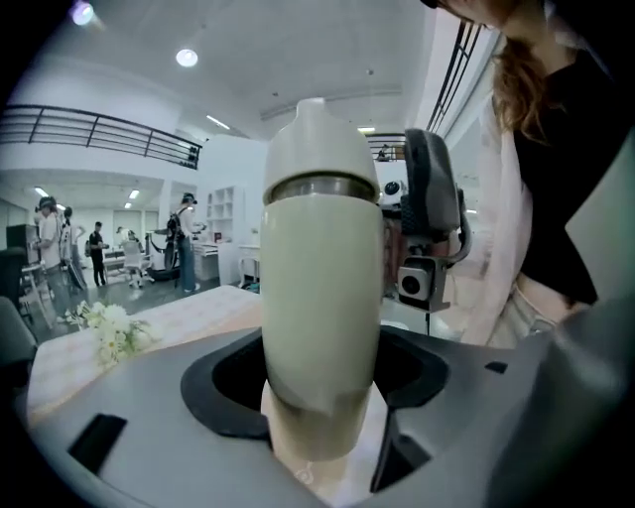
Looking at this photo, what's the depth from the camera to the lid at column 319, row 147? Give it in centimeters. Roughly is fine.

11 cm

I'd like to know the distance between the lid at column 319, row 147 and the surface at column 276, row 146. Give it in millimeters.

40 mm

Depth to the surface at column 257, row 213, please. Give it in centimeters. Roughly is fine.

265 cm

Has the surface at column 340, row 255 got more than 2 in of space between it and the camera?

Yep

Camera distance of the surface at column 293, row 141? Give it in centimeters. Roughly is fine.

11 cm

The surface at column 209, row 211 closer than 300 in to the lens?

Yep

